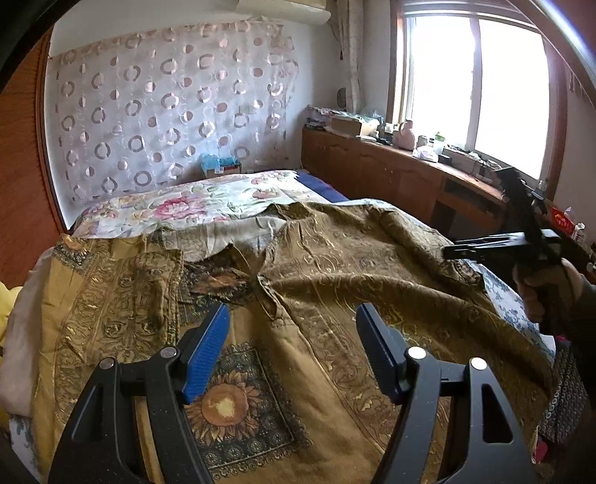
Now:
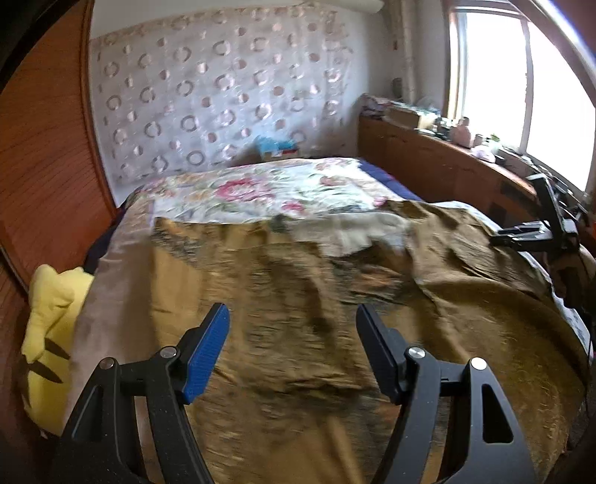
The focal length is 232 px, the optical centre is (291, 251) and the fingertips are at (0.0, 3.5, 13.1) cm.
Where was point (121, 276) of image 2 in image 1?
[35, 283]
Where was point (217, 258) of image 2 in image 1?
[100, 266]
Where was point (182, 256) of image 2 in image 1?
[71, 265]
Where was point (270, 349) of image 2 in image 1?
[115, 339]
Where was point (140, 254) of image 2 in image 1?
[47, 265]
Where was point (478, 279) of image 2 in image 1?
[353, 275]
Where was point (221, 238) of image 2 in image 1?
[108, 250]
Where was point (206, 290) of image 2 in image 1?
[83, 292]
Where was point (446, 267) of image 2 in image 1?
[313, 265]
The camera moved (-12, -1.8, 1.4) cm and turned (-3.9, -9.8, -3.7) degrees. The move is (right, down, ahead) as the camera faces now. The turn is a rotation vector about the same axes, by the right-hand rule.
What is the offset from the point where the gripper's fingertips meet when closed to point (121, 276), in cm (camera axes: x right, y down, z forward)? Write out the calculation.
Match in image 1: (35, 283)
Lens distortion: too large to triangulate
Depth by eye: about 18.7 cm
Right of the camera: about -17.2 cm
Down from the camera: about 2.6 cm
Offset = (right, down, depth) - fingertips = (-17.2, 2.6, 18.7) - (0.0, 3.5, 13.1) = (-17.2, -0.9, 5.6) cm
Is that point where the fingertips would close? no
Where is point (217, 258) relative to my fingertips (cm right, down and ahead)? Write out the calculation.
Match in image 1: (100, 266)
Lens distortion: too large to triangulate
Depth by eye: about 23.4 cm
Right of the camera: about -7.8 cm
Down from the camera: about 0.7 cm
Offset = (right, down, depth) - fingertips = (-7.8, 0.7, 23.4) - (0.0, 3.5, 13.1) = (-7.8, -2.8, 10.3) cm
Is that point where the fingertips would close? no
